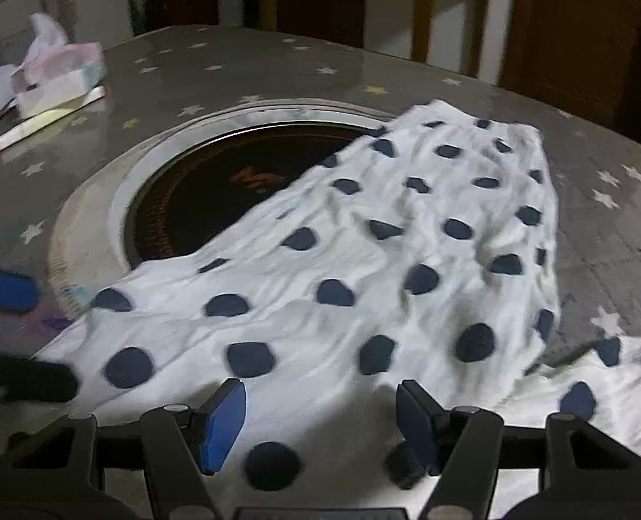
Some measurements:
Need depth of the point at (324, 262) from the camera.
228mm
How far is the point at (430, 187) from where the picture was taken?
292mm
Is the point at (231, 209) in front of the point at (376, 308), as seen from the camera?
no
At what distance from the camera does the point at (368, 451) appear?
142mm
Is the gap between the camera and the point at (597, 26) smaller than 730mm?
no
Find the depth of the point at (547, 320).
186mm
